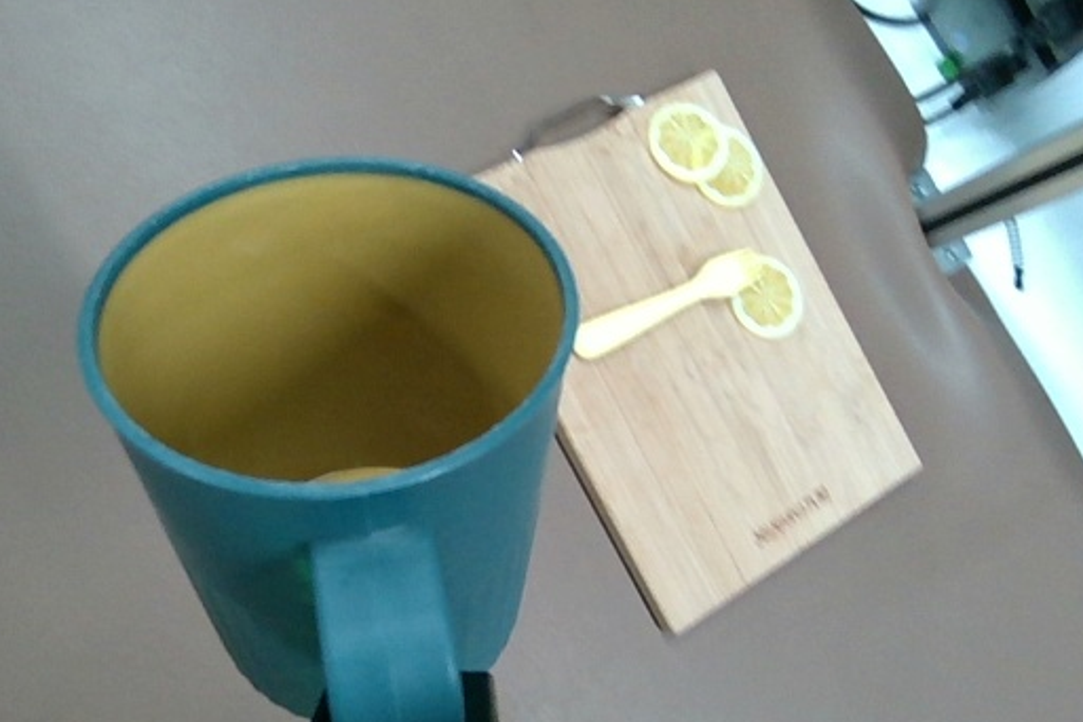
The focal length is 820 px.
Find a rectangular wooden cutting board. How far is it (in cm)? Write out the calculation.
Position in the image: (720, 444)
Endpoints: (578, 138), (794, 557)
Size in pixels = √((794 - 578)² + (557 - 138)²) = 471 px
Actual size ≈ 32.6 cm
Depth = focal length · actual size / size in pixels = 820 · 32.6 / 471 = 56.8 cm
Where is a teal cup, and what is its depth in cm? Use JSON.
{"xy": [326, 343], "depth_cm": 18.6}
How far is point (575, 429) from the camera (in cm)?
53.7
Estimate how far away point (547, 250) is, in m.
0.149
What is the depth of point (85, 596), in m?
0.466
